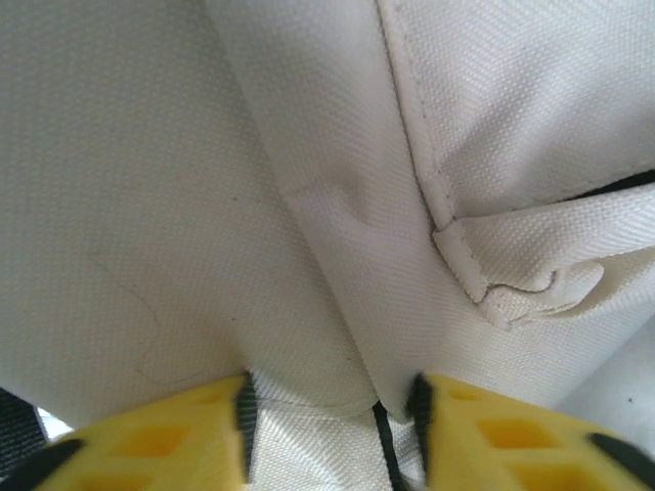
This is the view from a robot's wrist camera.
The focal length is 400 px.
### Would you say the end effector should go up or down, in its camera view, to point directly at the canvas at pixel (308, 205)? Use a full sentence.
To point right at the canvas at pixel (308, 205), the image-frame shift for the gripper is up.

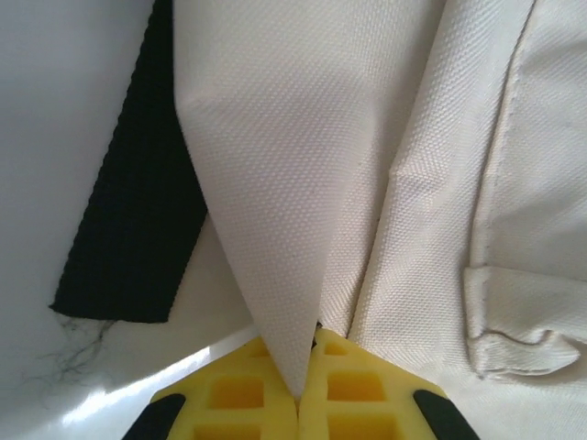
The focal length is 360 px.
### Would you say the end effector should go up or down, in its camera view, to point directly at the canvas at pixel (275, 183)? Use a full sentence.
To point right at the canvas at pixel (275, 183), the image-frame shift for the gripper is up.

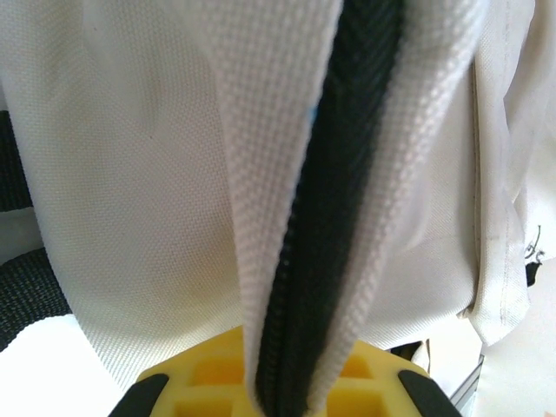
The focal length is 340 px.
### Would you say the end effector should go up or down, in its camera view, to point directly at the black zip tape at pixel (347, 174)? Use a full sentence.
To point right at the black zip tape at pixel (347, 174), the image-frame shift for the gripper is up.

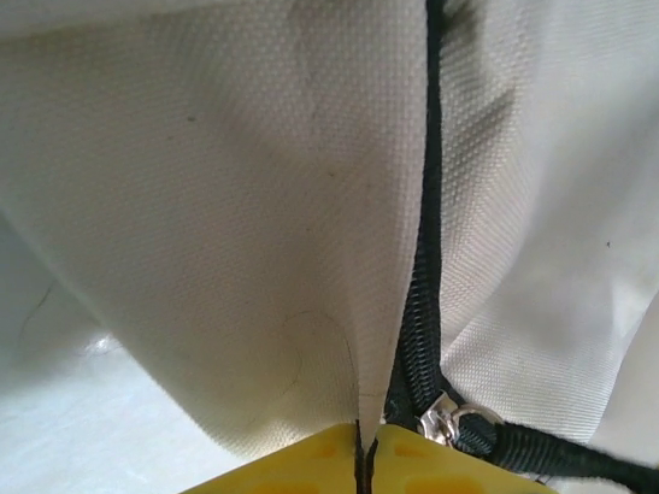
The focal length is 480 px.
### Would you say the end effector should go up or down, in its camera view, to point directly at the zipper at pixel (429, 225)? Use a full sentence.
To point right at the zipper at pixel (429, 225), the image-frame shift for the gripper is up.

